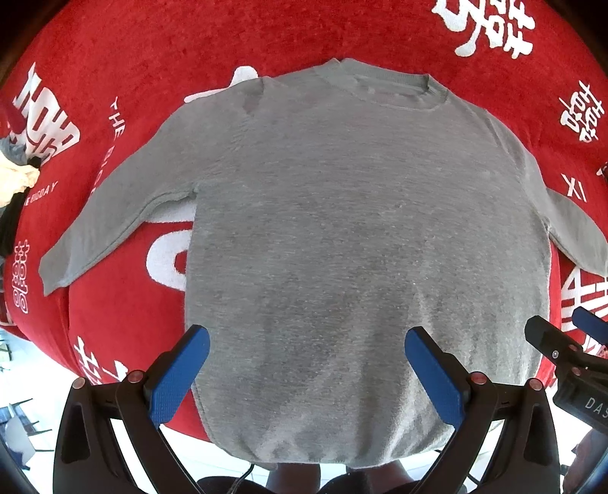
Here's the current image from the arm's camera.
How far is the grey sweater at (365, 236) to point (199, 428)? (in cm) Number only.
24.2

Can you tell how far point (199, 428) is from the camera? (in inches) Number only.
6.7

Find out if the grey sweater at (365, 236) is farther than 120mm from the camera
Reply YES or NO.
YES

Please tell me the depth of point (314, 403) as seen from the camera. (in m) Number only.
0.150

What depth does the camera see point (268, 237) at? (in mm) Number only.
177

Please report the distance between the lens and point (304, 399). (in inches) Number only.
5.9

